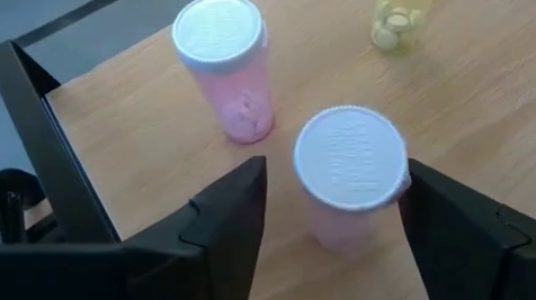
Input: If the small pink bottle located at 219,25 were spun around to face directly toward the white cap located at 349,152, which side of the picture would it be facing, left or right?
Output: Right
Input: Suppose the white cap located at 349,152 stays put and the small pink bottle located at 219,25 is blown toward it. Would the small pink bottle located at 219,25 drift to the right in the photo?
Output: Yes
